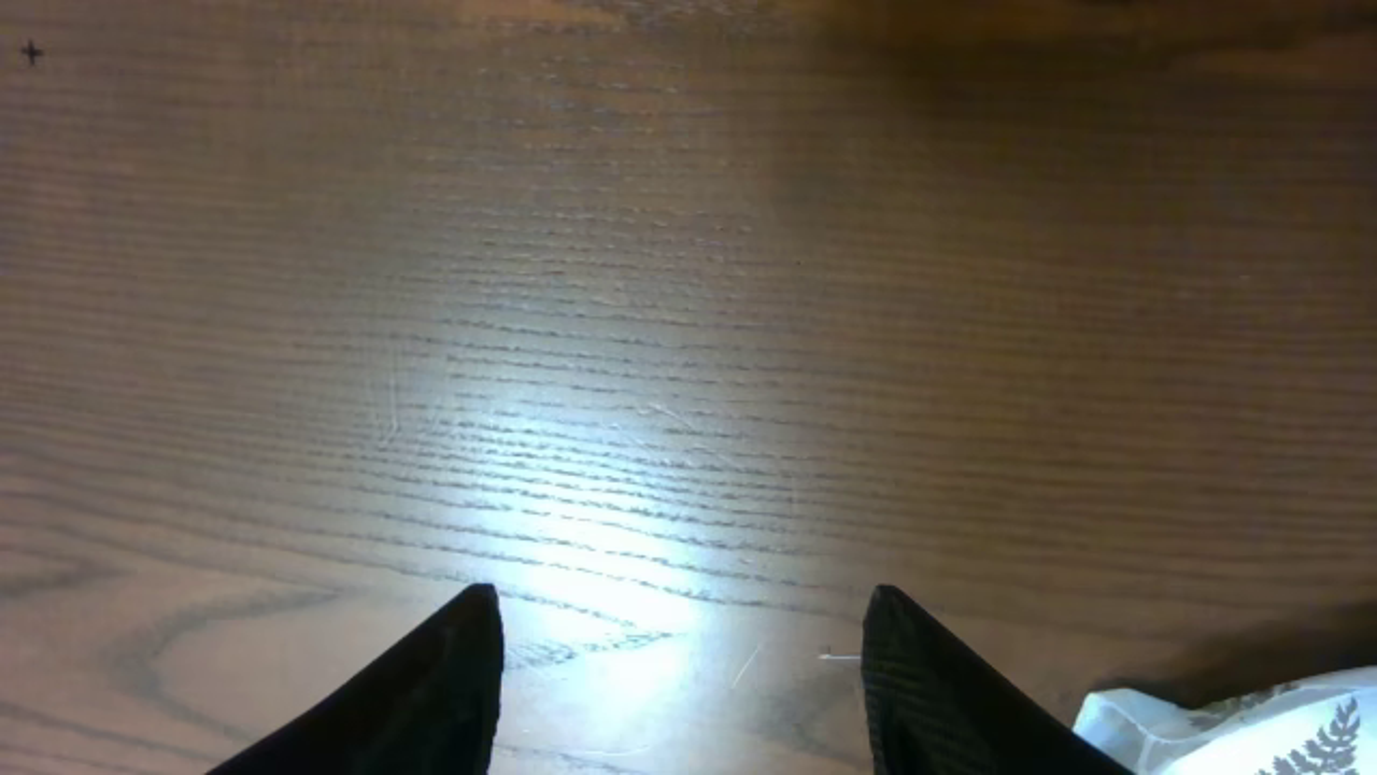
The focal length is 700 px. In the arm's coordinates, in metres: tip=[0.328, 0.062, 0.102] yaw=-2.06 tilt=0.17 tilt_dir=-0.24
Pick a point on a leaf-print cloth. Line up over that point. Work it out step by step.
Leaf-print cloth: pixel (1294, 730)
Spot straight below the gripper: (700, 402)
Error right in the image ≈ 0.176 m
Error up in the image ≈ -0.091 m
Image right, in the arm's axes = (cos(yaw), sin(yaw)) = (cos(-2.06), sin(-2.06)) = (-0.470, -0.883)
Image up, in the arm's axes = (-sin(yaw), cos(yaw)) = (0.883, -0.470)
Move = error right × image right + error up × image up = 0.176 × (-0.470, -0.883) + (-0.091) × (0.883, -0.470) = (-0.163, -0.113) m
Goal = tip + move = (0.328, 0.062) + (-0.163, -0.113) = (0.165, -0.051) m
Length of the move = √((-0.163)² + (-0.113)²) = 0.198 m
Lined up to begin with (within 0.02 m)? 0.198 ≥ 0.02, so no
